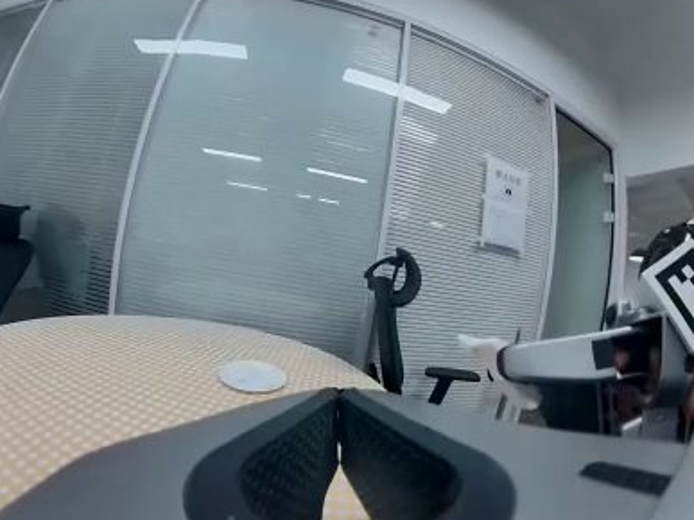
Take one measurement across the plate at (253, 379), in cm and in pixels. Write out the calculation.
Actual size ≈ 15.1 cm
Edges: (217, 377), (286, 377)
Size in the image = 286 − 217 = 69 px
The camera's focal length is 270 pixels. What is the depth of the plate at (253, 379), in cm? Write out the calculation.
Distance = focal length × actual size ÷ size in the image = 270 × 15.1 ÷ 69 = 59.1 cm
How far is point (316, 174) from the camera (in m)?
1.106
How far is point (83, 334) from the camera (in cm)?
55.2
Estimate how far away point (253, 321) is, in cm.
106.7
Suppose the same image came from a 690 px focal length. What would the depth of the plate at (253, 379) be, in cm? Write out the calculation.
Distance = focal length × actual size ÷ size in the image = 690 × 15.1 ÷ 69 = 151.0 cm
